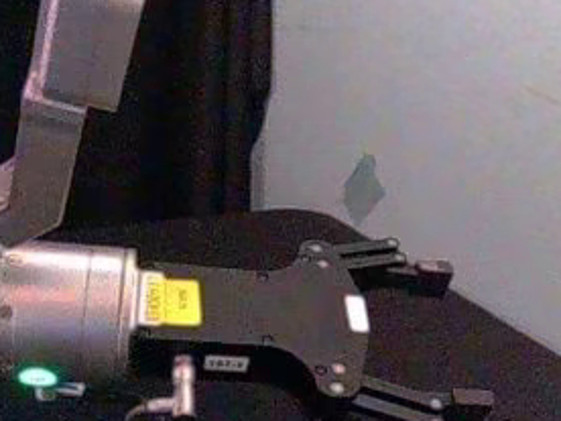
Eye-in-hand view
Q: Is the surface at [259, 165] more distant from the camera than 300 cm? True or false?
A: false
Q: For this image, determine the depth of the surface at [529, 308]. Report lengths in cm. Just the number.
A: 63.6
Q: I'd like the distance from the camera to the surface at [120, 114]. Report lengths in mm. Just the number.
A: 973
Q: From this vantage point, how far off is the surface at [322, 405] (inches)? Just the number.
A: 12.3
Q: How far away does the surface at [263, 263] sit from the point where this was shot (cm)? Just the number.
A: 74.8
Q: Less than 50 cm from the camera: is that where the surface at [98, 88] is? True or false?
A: true
